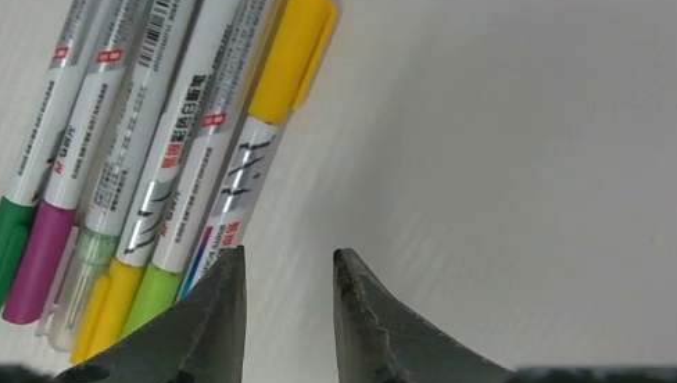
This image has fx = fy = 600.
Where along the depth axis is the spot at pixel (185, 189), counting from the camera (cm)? around 17.6 cm
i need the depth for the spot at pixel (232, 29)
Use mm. around 171 mm
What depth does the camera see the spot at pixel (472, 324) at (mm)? around 196 mm
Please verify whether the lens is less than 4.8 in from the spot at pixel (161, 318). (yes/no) yes
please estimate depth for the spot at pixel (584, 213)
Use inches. around 7.5 in
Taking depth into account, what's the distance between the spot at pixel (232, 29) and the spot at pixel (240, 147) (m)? around 0.034 m
